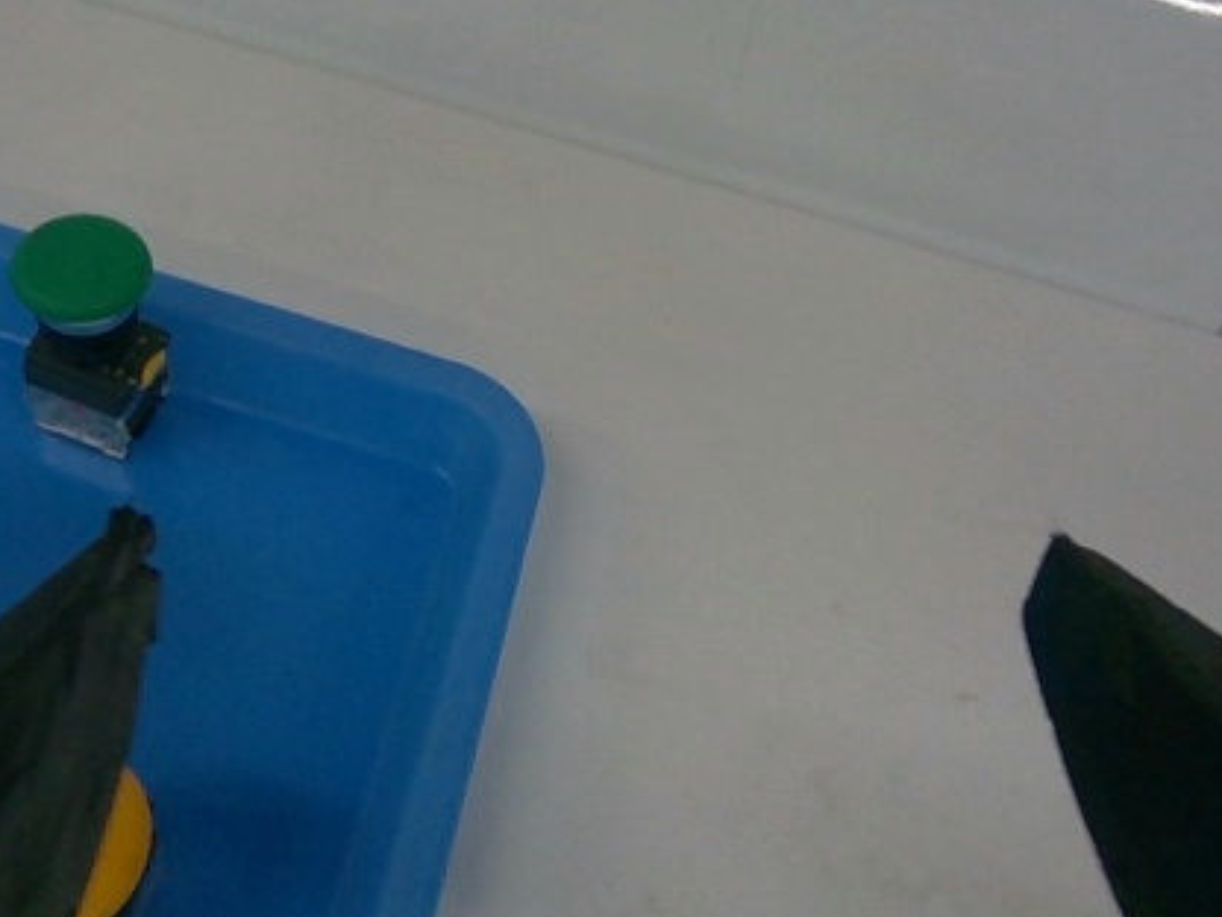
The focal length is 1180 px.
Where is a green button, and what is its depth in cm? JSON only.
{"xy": [83, 277], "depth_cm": 31.8}
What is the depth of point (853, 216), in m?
0.521
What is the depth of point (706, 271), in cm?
47.0
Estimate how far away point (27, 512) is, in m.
0.350
